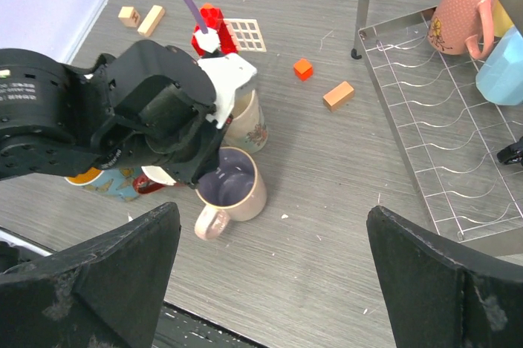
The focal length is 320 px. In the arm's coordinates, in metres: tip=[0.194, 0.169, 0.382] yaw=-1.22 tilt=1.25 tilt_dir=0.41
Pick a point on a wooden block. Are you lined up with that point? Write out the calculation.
Wooden block: pixel (341, 95)
Spot straight below the gripper: (321, 271)
Error right in the image ~ 0.051 m
Error up in the image ~ 0.287 m
Image right, in the arm's axes = (cos(yaw), sin(yaw)) = (cos(-1.22), sin(-1.22)) = (0.344, -0.939)
Image up, in the arm's axes = (-sin(yaw), cos(yaw)) = (0.939, 0.344)
Move = error right * image right + error up * image up = 0.051 * (0.344, -0.939) + 0.287 * (0.939, 0.344) = (0.287, 0.051) m
New position = tip + move = (0.194, 0.169) + (0.287, 0.051) = (0.481, 0.220) m
Length of the move = sqrt(0.287**2 + 0.051**2) = 0.291 m
Lined up (within 0.02 m)? 0.291 >= 0.02, so no
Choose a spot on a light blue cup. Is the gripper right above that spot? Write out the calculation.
Light blue cup: pixel (511, 79)
Spot straight below the gripper: (321, 271)
Error right in the image ~ 0.272 m
Error up in the image ~ 0.233 m
Image right, in the arm's axes = (cos(yaw), sin(yaw)) = (cos(-1.22), sin(-1.22)) = (0.344, -0.939)
Image up, in the arm's axes = (-sin(yaw), cos(yaw)) = (0.939, 0.344)
Move = error right * image right + error up * image up = 0.272 * (0.344, -0.939) + 0.233 * (0.939, 0.344) = (0.312, -0.175) m
New position = tip + move = (0.194, 0.169) + (0.312, -0.175) = (0.506, -0.006) m
Length of the move = sqrt(0.312**2 + (-0.175)**2) = 0.358 m
Lined up (within 0.02 m)? 0.358 >= 0.02, so no
